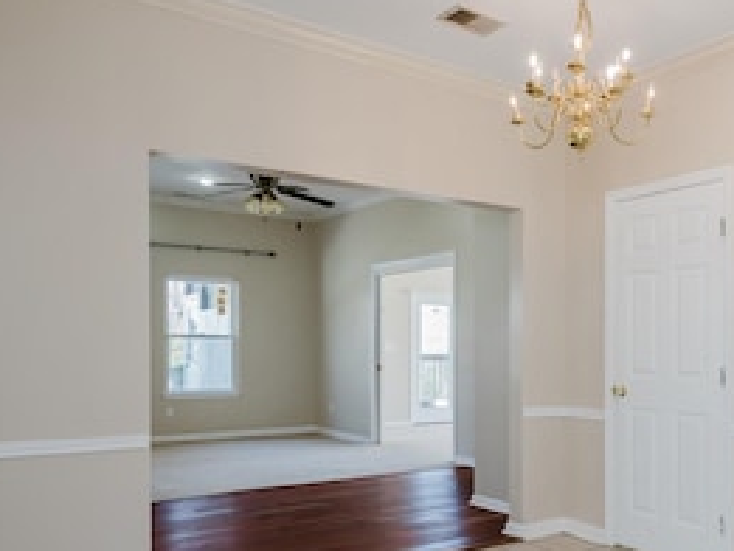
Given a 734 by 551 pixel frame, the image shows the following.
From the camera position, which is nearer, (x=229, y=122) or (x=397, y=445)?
(x=229, y=122)

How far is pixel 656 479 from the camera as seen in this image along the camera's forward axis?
4.01 m

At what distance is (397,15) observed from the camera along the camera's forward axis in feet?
12.8

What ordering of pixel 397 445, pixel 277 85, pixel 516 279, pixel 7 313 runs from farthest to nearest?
pixel 397 445 > pixel 516 279 > pixel 277 85 > pixel 7 313

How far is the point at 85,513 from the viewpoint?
347 centimetres

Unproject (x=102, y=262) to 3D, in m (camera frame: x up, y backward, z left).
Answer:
(0.02, -3.62, 1.12)

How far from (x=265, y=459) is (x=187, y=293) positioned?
8.65 feet

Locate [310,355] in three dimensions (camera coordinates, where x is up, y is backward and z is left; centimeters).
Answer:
(-118, -1058, 69)

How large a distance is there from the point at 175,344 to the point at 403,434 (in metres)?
3.08

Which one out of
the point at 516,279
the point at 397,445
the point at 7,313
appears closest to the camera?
the point at 7,313

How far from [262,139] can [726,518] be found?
3152mm

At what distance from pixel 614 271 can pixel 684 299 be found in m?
0.61

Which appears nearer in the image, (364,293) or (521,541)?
(521,541)

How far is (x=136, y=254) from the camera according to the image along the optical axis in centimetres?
367

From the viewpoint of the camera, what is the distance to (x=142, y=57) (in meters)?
3.79

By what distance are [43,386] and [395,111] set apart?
231 centimetres

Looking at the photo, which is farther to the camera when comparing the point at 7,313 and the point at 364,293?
the point at 364,293

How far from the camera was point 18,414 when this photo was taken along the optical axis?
11.2 ft

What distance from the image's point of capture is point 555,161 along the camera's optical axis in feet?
16.1

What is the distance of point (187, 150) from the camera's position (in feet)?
12.6

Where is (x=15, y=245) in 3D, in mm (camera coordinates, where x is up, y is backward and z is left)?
(88, -3474, 1407)

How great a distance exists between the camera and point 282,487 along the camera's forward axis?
6.71 metres

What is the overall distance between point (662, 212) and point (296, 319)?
695cm
